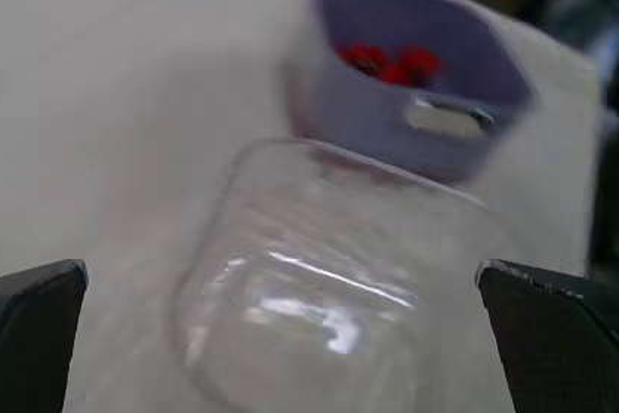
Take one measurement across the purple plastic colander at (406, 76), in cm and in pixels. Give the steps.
Real span ≈ 13.6 cm
Edges: (315, 46), (520, 115)
Apparent span = √((520 - 315)² + (115 - 46)²) = 216 px
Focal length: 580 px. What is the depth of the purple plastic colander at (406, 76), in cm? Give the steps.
Depth = focal length · real span / apparent span = 580 · 13.6 / 216 = 36.5 cm
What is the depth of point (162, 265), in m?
0.29
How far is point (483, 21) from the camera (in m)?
0.43
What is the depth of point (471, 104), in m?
0.35
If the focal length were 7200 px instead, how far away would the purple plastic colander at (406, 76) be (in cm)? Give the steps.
Depth = focal length · real span / apparent span = 7200 · 13.6 / 216 = 453.3 cm
